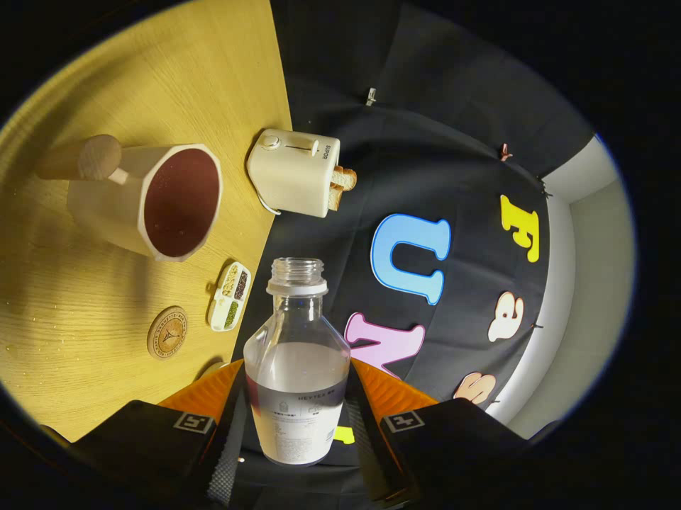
Next, the distance between the coaster near x=167, y=332 and the toaster near x=295, y=172. Report lengths in metres. Use a full sentence.
Answer:
The direct distance between the coaster near x=167, y=332 and the toaster near x=295, y=172 works out to 0.347 m.
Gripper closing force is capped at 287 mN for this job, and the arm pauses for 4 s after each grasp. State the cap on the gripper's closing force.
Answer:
287 mN
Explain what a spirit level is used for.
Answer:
A spirit level shows whether a surface is perfectly horizontal or vertical.
From the camera, how far is the surface at x=452, y=114 (metres)? Use a full sentence.
Answer:
The surface at x=452, y=114 lies at roughly 0.816 m from the camera.
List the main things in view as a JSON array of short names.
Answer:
["clear bottle", "toaster with bread", "pot with wooden handle", "divided dish", "round wooden coaster", "colourful letters", "black cloth backdrop", "wooden table", "gripper jaws"]
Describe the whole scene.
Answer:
A gripper with black and orange jaws holds a clear bottle near a light wooden table, and the view is turned on its side. On the table are a cream toaster with bread in it, a cream pot with a dark red inside and a wooden handle, a small divided dish and a round wooden coaster. Behind it hangs a black cloth decorated with colourful letters.
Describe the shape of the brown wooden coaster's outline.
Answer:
Round, like a disc
